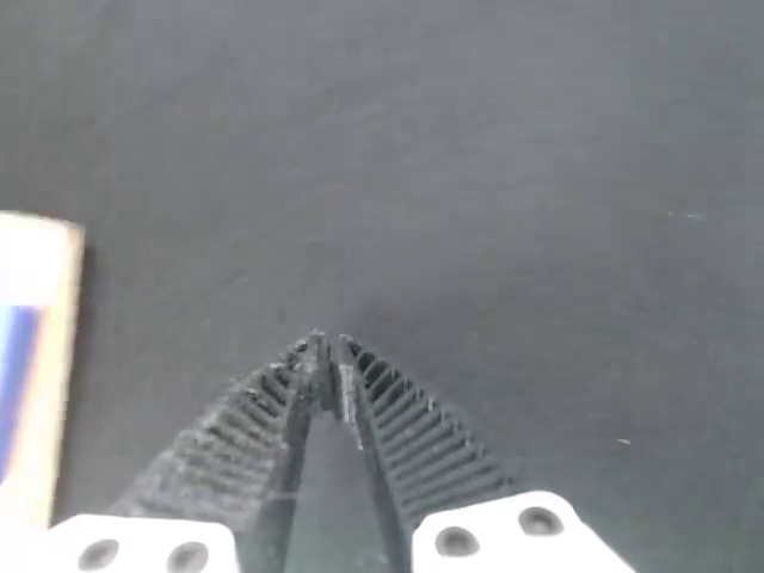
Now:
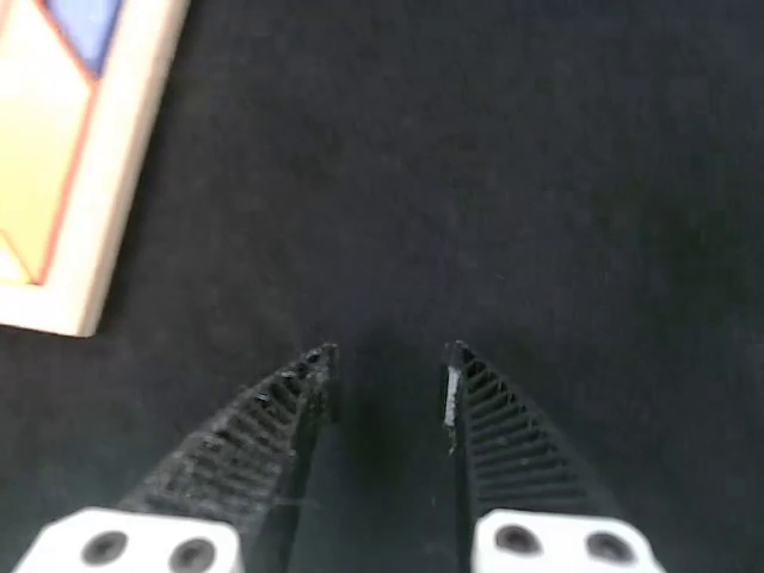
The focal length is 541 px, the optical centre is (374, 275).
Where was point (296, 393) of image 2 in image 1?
on the gripper
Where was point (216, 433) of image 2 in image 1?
on the gripper
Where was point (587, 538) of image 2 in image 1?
on the gripper
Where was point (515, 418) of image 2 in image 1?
on the gripper
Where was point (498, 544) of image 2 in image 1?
on the gripper
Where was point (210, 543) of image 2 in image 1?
on the gripper
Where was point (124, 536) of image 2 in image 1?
on the gripper
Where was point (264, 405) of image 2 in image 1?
on the gripper
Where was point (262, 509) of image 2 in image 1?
on the gripper
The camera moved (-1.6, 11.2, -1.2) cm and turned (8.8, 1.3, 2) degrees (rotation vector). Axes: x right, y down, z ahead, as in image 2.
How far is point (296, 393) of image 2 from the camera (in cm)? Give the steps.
Match in image 1: it moves with the camera, so can't triangulate
Estimated depth ≈ 10.9 cm
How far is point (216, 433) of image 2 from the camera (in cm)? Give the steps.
Match in image 1: it moves with the camera, so can't triangulate
Estimated depth ≈ 9.6 cm
